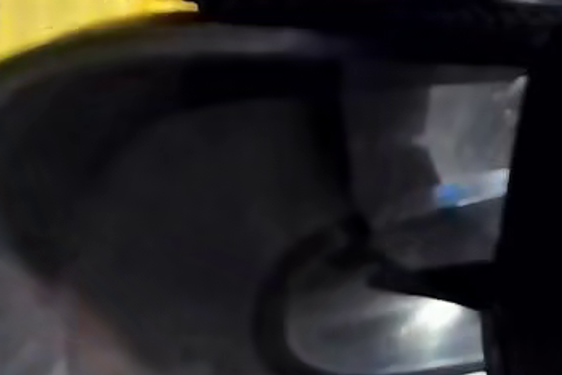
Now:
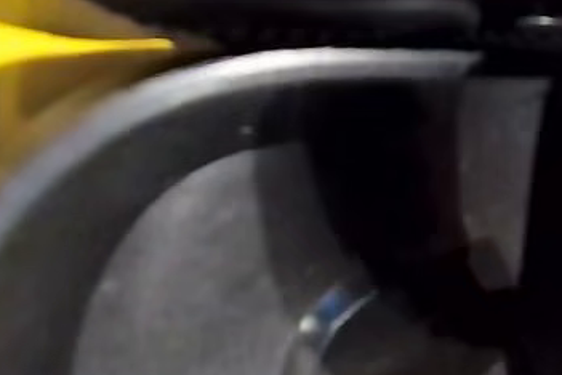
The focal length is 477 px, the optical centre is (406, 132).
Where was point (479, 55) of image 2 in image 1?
moved
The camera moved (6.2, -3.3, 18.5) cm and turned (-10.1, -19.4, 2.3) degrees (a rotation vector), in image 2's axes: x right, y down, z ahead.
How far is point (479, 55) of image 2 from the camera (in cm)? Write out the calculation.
Match in image 1: it moved, so can't triangulate
Estimated depth ≈ 4.4 cm
